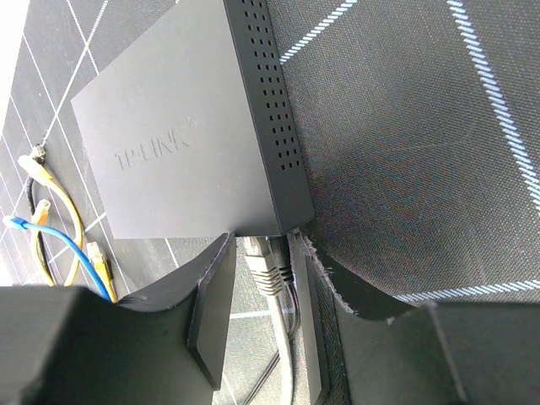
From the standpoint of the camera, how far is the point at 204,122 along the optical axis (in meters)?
0.14

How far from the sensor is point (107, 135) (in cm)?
19.9

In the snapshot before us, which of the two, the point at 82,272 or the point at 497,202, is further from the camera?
the point at 82,272

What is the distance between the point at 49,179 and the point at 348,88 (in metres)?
0.35

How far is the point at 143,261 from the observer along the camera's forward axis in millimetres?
270

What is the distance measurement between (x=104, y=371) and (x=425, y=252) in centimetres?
11.0

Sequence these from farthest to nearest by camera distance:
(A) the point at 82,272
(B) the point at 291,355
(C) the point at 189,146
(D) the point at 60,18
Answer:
(A) the point at 82,272, (D) the point at 60,18, (B) the point at 291,355, (C) the point at 189,146

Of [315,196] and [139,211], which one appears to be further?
[139,211]

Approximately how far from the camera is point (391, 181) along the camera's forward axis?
0.397ft

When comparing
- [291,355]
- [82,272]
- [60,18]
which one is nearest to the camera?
[291,355]

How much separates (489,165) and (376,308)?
2.48 inches

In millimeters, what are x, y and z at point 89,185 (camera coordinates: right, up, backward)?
(-168, 16, -303)

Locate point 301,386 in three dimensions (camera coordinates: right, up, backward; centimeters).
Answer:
(1.7, -10.4, -18.4)

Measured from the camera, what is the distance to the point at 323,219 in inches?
5.69

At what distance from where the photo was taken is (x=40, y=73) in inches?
12.15

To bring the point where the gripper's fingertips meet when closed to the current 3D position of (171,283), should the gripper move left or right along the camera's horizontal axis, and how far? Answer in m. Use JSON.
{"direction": "left", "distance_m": 0.024}

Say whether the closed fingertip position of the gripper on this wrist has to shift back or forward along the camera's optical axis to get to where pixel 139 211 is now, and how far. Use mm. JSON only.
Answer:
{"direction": "forward", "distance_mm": 52}

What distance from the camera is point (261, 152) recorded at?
0.417 feet

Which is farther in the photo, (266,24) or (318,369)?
(266,24)

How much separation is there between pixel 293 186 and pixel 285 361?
0.335 ft

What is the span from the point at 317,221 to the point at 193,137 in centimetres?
6.8

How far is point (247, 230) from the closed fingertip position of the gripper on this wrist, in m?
0.01

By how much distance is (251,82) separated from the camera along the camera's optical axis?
4.97 inches

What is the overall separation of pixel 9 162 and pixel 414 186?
553 mm

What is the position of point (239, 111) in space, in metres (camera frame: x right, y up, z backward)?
(-0.013, 0.035, -0.129)

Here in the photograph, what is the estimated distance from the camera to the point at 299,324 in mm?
171

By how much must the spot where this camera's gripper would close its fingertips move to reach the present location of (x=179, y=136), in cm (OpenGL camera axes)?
(-4.1, 4.9, -0.8)
